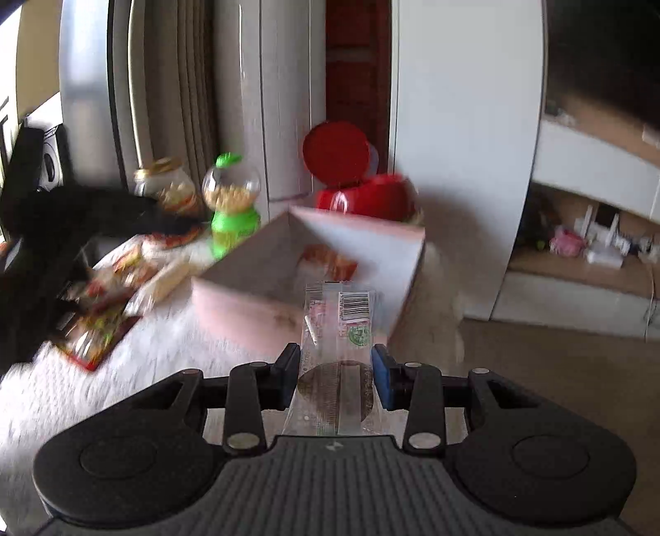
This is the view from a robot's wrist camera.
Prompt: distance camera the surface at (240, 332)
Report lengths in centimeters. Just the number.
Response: 28.7

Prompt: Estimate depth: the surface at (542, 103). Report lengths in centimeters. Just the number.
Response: 63.2

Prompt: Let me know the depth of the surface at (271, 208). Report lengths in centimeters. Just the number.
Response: 87.7

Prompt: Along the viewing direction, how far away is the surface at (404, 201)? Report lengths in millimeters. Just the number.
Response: 662

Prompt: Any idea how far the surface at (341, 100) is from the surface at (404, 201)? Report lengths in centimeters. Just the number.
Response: 66.6

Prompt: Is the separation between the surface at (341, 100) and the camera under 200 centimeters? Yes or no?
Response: yes

